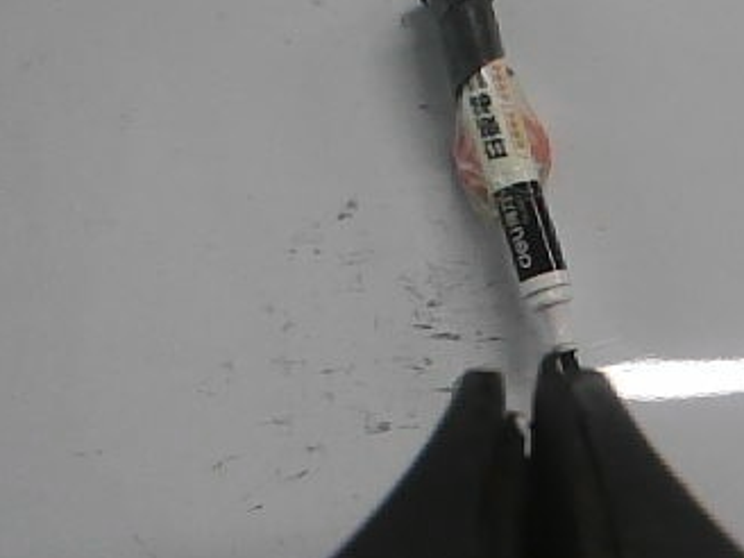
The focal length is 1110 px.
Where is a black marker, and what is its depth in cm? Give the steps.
Location: (500, 150)
Edge pixels: (454, 157), (545, 136)
Size in the image = sqrt((545 - 454)^2 + (157 - 136)^2) = 93 px
Actual size: about 2.8 cm
Distance from the camera = focal length * actual size / size in the image = 1110 * 2.8 / 93 = 33.4 cm
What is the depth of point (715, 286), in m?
0.35
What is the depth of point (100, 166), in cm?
35.0
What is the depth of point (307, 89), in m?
0.36
